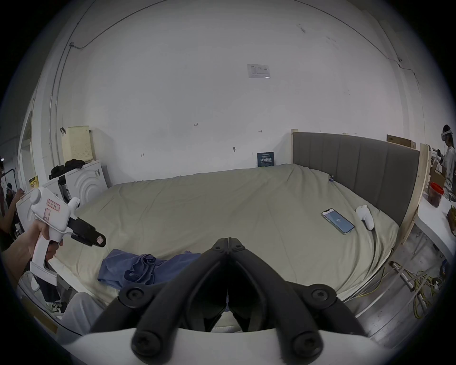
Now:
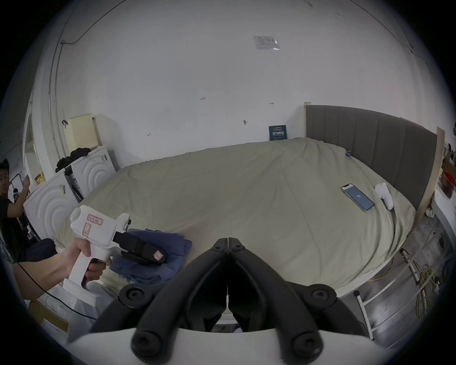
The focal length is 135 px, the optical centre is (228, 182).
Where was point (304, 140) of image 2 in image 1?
[290, 167]
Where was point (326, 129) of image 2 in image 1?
[311, 156]
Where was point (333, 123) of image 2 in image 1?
[318, 149]
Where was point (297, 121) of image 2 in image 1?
[284, 148]
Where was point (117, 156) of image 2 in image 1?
[110, 173]
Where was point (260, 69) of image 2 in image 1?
[251, 97]
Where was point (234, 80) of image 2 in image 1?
[225, 108]
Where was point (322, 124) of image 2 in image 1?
[307, 151]
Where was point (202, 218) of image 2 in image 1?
[188, 242]
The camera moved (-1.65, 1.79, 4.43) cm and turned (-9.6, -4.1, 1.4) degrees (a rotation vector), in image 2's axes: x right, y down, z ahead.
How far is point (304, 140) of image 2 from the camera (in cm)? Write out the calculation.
Match in image 1: (290, 167)
Lens distortion: too large to triangulate
Depth by eye ≈ 92.9 cm
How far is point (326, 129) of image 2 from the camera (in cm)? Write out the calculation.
Match in image 1: (311, 156)
Lens distortion: too large to triangulate
Depth by eye ≈ 74.8 cm
